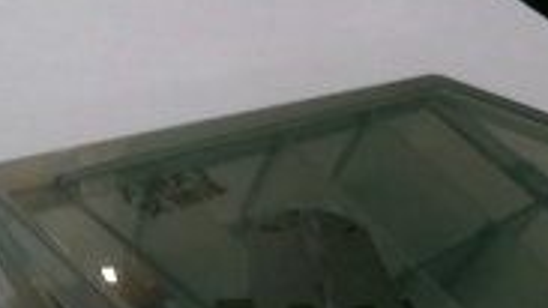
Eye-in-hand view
Compute the depth difference, the surface at (x=486, y=127) minus the lid at (x=384, y=186). Answer in mm.
50mm.
how much further back is the surface at (x=315, y=73) compared to the surface at (x=157, y=121)
Answer in mm.
81mm.
So how far away from us is the surface at (x=112, y=58) in this picture in mm?
292mm.
